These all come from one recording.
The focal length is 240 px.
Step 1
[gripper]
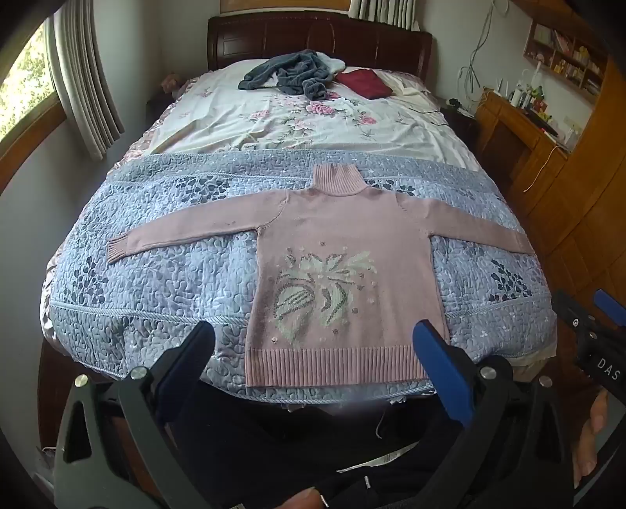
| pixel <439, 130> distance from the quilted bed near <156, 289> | 143.5 centimeters. |
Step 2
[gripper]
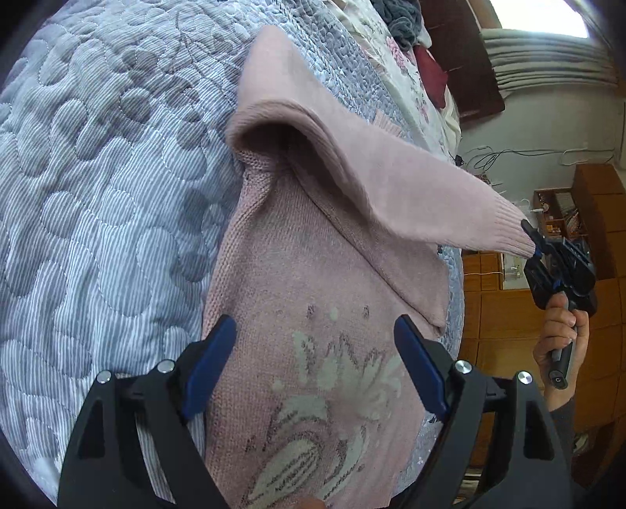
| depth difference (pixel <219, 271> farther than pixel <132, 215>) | 2.8 centimeters. |
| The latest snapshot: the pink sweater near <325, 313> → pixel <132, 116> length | 17.4 centimeters. |
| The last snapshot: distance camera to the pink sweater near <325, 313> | 17.4 centimeters. |
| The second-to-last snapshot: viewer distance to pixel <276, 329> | 45.9 centimeters. |
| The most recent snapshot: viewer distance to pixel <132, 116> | 7.2 centimeters. |
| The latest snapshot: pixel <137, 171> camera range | 7.7 centimeters. |
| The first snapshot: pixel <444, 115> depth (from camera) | 153.0 centimeters. |
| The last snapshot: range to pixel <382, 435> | 23.3 centimeters. |
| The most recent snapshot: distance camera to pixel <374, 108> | 36.9 centimeters. |
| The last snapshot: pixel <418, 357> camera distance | 8.3 centimeters. |
